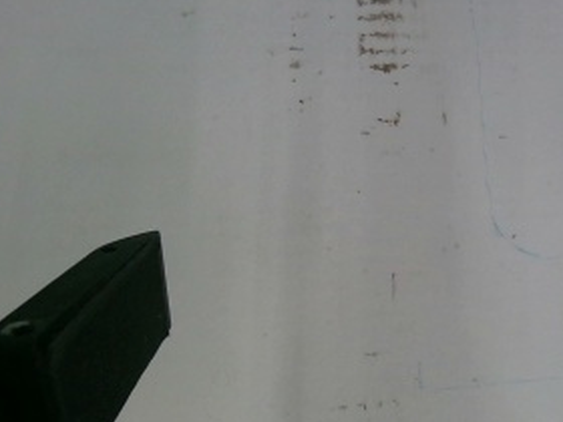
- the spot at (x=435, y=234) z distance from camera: 24.9 cm
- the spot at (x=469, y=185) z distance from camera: 25.5 cm
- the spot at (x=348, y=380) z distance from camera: 23.3 cm
